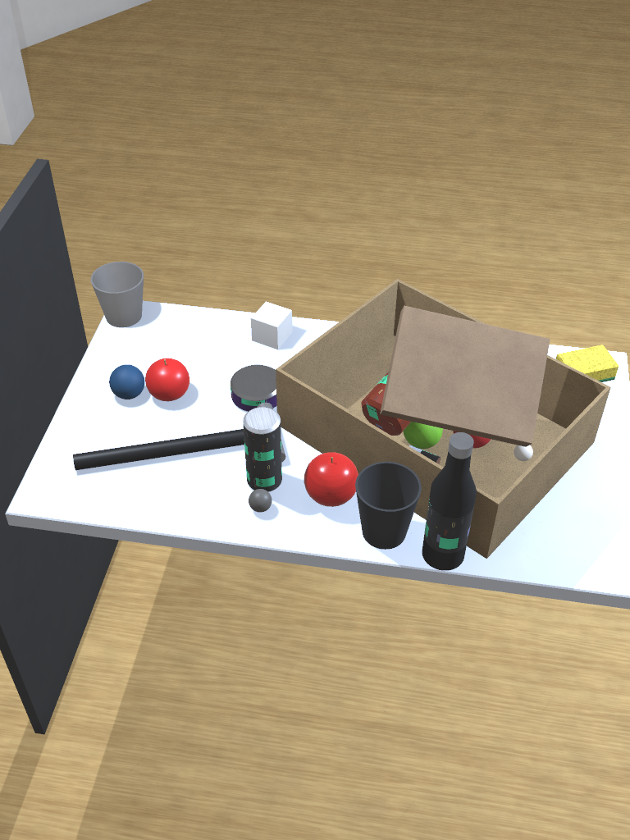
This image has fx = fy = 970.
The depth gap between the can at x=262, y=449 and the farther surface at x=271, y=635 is 0.69 meters.
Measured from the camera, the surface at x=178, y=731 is 1.92 meters away.
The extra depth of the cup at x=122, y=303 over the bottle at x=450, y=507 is 0.41 meters.
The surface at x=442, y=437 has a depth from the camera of 1.53 meters.
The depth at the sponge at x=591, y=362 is 1.61 meters.
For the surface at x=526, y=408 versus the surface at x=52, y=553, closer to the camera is the surface at x=526, y=408.
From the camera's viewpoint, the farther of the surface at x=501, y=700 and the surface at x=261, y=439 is the surface at x=501, y=700.
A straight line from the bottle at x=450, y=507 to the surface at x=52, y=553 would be 0.90 meters long.
